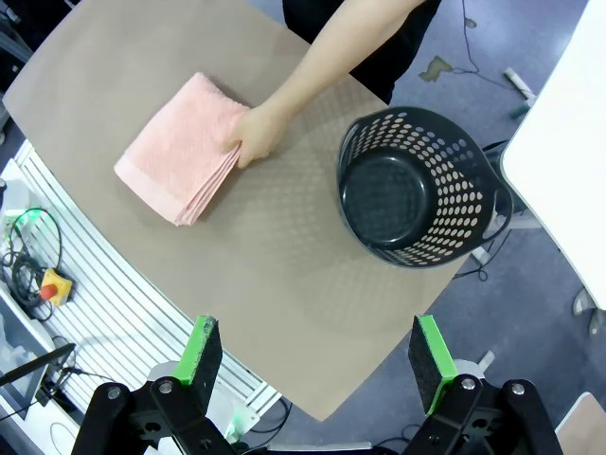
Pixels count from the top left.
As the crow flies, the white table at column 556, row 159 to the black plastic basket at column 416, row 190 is 42.1cm.
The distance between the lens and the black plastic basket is 66.6cm.
